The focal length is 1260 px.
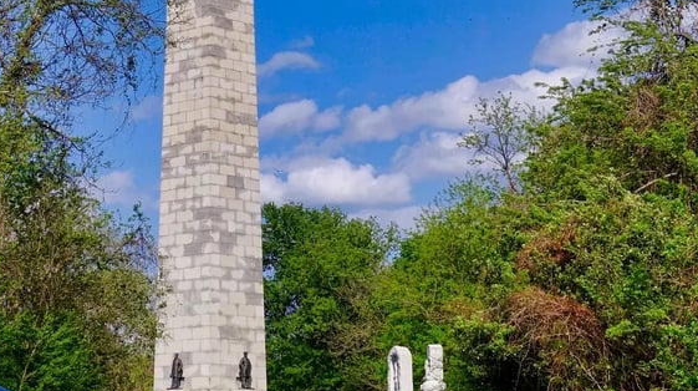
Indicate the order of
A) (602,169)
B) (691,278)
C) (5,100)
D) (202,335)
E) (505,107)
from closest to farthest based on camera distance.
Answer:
(691,278) → (5,100) → (602,169) → (202,335) → (505,107)

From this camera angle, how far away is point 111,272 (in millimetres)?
27054

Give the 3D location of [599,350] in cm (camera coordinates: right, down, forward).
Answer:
(322, 201, 1690)

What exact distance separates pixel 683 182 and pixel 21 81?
10.7 meters

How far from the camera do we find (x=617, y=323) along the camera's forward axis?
53.9ft

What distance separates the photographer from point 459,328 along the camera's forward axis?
20.4 metres

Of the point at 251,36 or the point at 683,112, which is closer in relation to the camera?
the point at 683,112

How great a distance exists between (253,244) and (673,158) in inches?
578

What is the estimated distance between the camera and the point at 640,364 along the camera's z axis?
15.9 metres

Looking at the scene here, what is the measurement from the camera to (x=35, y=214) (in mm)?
24914

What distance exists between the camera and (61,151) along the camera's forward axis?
22468mm

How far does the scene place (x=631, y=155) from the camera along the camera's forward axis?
22295 millimetres

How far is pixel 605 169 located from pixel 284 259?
40.7m

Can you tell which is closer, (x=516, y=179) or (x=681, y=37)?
(x=681, y=37)

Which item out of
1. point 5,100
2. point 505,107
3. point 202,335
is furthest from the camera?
point 505,107

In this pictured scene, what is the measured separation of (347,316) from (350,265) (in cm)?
354

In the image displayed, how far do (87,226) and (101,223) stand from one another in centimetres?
102

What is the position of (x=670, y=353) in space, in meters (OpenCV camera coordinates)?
(3.62, 1.78, 14.86)

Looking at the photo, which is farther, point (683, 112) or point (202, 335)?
point (202, 335)

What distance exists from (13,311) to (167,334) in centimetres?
881

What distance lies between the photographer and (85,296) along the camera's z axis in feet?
84.6

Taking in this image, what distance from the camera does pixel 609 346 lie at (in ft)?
54.9

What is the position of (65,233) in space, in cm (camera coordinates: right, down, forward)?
(-568, 77, 2492)
